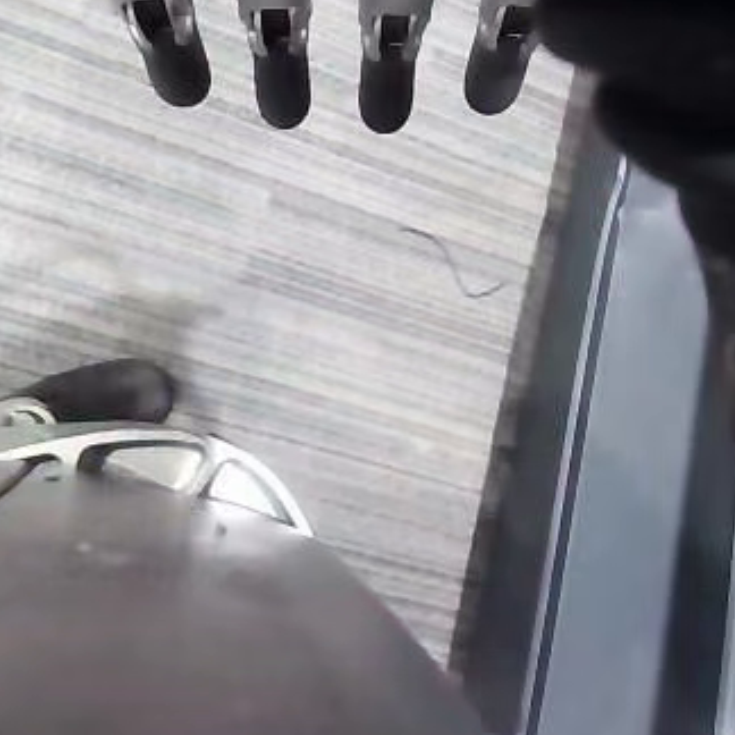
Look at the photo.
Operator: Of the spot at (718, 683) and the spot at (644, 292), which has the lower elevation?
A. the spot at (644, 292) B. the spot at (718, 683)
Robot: B.
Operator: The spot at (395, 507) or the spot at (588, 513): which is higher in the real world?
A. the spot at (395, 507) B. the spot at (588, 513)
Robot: B.
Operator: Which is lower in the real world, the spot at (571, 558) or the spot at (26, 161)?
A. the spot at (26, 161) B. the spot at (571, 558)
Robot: A.
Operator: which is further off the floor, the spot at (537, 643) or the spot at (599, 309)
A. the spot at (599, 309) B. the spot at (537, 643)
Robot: A.
